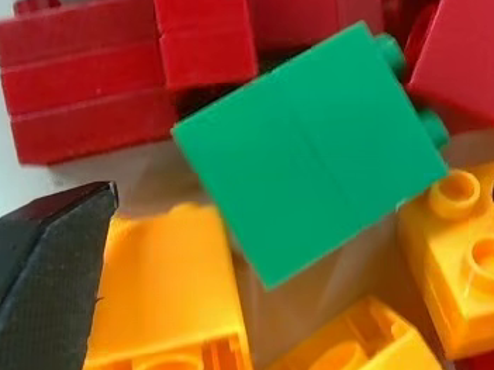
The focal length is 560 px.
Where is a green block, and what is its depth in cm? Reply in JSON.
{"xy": [318, 149], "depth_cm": 9.3}
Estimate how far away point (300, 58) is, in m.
0.093
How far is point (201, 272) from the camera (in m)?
0.101
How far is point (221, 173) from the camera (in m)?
0.091
